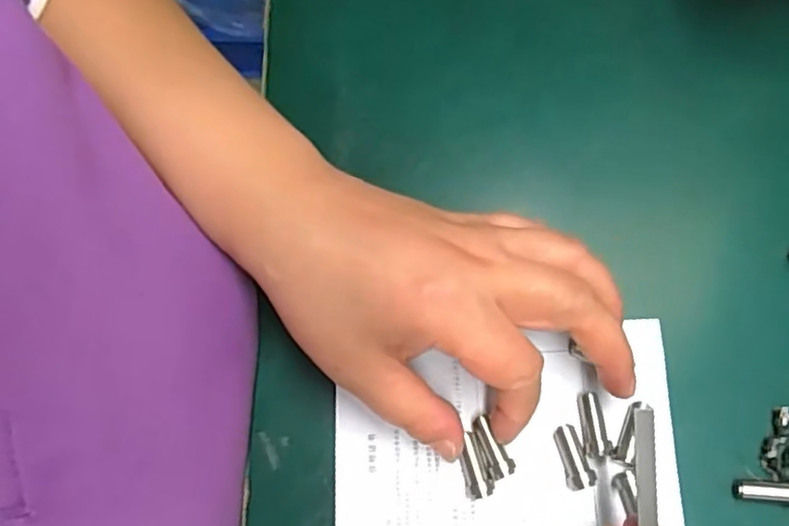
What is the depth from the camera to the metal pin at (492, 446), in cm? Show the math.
Opposite edges: (474, 418), (509, 475)
Real span across the line of sight ≈ 2.7 cm
Apparent span = √((509 - 474)² + (475 - 418)²) = 67 px
Focal length ≈ 670 px
Distance from the camera = focal length × real span / apparent span = 670 × 2.7 / 67 = 27.0 cm
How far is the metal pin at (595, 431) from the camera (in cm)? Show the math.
Opposite edges: (583, 391), (602, 461)
Real span across the line of sight ≈ 3.0 cm
Apparent span = √((602 - 583)² + (461 - 391)²) = 73 px
Distance from the camera = focal length × real span / apparent span = 670 × 3.0 / 73 = 27.5 cm
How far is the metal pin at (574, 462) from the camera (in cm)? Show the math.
Opposite edges: (565, 426), (583, 490)
Real span across the line of sight ≈ 2.7 cm
Apparent span = √((583 - 565)² + (490 - 426)²) = 66 px
Distance from the camera = focal length × real span / apparent span = 670 × 2.7 / 66 = 27.4 cm
